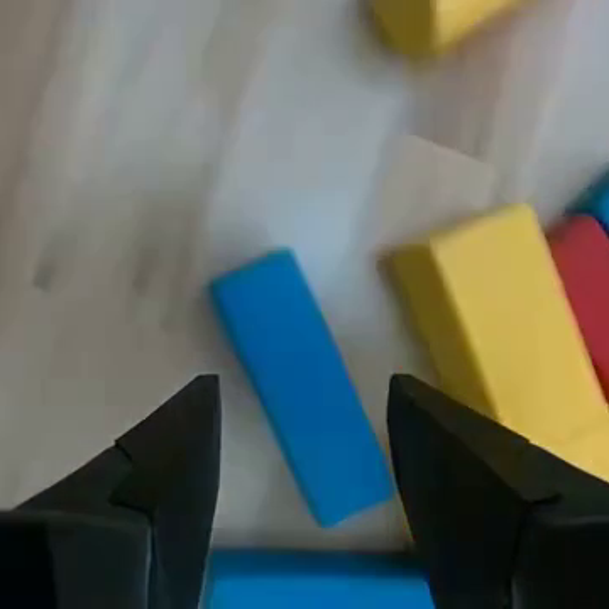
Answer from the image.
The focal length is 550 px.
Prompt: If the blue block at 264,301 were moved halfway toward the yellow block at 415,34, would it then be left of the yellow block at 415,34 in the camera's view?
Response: Yes.

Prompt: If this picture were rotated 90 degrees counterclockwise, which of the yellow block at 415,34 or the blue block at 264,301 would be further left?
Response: The yellow block.

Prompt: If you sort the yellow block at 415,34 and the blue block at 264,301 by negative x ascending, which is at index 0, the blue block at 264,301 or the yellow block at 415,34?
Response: The yellow block.

